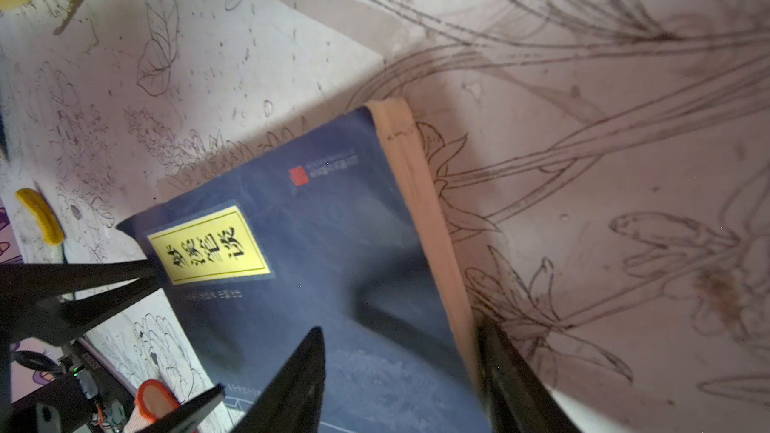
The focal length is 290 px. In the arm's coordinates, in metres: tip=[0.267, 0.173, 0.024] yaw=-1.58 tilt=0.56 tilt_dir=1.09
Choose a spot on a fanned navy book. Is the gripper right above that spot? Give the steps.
Fanned navy book: at (310, 240)
Going straight down, the gripper lands at: (401, 338)
Error right in the picture ~ -0.035 m
Error up in the picture ~ 0.028 m
Picture right, in the arm's axes = (cos(yaw), sin(yaw)) = (cos(-1.58), sin(-1.58)) = (-0.009, -1.000)
Picture up, in the arm's axes = (-sin(yaw), cos(yaw)) = (1.000, -0.009)
Move = error right * picture right + error up * picture up = -0.035 * (-0.009, -1.000) + 0.028 * (1.000, -0.009) = (0.028, 0.035) m
Goal = tip + move = (0.267, 0.173) + (0.028, 0.035) = (0.295, 0.208) m
Distance to move = sqrt(0.028**2 + 0.035**2) = 0.045 m
Lined up (within 0.02 m)? 0.045 >= 0.02, so no
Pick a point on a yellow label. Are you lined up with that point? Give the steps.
Yellow label: at (208, 249)
Going straight down, the gripper lands at: (401, 338)
Error right in the picture ~ -0.101 m
Error up in the picture ~ 0.010 m
Picture right, in the arm's axes = (cos(yaw), sin(yaw)) = (cos(-1.58), sin(-1.58)) = (-0.009, -1.000)
Picture up, in the arm's axes = (-sin(yaw), cos(yaw)) = (1.000, -0.009)
Move = error right * picture right + error up * picture up = -0.101 * (-0.009, -1.000) + 0.010 * (1.000, -0.009) = (0.011, 0.101) m
Goal = tip + move = (0.267, 0.173) + (0.011, 0.101) = (0.278, 0.274) m
Distance to move = sqrt(0.011**2 + 0.101**2) = 0.102 m
Lined up (within 0.02 m)? 0.102 >= 0.02, so no
